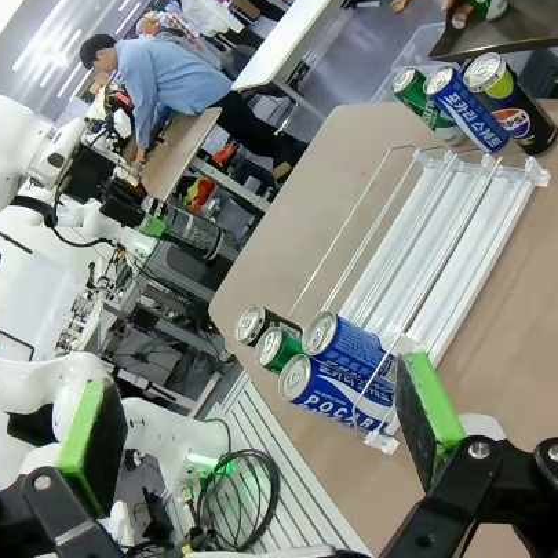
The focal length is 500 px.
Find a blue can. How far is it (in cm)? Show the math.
Position in the image: (335, 341)
Opposite edges: (343, 370), (363, 330)
Apparent size = sqrt((363 - 343)**2 + (370 - 330)**2) = 45 px
Real size ~ 4.9 cm
Depth = focal length * real size / apparent size = 500 * 4.9 / 45 = 54.4 cm
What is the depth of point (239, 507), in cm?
89.5
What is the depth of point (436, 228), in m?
0.665
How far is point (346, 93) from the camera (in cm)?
354.2
